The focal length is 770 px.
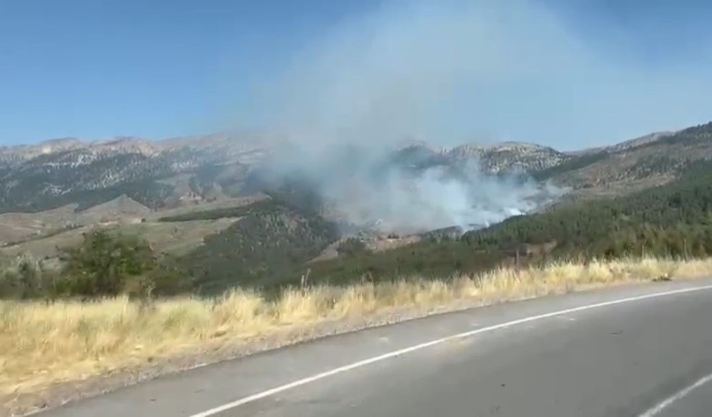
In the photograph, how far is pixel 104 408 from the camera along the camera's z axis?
277 inches

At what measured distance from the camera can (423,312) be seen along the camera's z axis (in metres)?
14.5

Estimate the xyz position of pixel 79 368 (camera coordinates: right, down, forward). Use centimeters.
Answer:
(-322, 186, 899)

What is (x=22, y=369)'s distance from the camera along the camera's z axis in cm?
886

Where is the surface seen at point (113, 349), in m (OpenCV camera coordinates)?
(-3.15, 1.84, 10.05)

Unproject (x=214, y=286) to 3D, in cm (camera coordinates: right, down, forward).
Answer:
(-703, 389, 3831)

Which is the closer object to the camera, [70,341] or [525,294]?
[70,341]

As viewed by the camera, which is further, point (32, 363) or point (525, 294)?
point (525, 294)

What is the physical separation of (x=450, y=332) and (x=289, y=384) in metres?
4.27

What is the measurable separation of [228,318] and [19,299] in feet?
41.2

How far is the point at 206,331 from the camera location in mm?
11805

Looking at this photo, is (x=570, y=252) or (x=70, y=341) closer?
(x=70, y=341)

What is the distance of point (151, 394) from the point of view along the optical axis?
24.9ft

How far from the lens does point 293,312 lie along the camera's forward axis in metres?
13.9

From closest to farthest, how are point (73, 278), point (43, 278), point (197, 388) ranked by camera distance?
point (197, 388)
point (73, 278)
point (43, 278)

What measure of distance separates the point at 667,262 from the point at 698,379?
16738 millimetres

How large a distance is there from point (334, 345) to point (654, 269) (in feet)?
48.1

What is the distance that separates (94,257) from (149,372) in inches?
985

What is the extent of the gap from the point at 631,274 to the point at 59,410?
18084 millimetres

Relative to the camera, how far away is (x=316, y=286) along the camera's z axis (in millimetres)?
18125

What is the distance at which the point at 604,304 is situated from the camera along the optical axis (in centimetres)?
1530

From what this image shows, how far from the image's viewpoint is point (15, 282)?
1433 inches

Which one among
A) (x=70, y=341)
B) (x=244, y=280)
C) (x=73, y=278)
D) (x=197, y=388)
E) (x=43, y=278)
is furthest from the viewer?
(x=244, y=280)
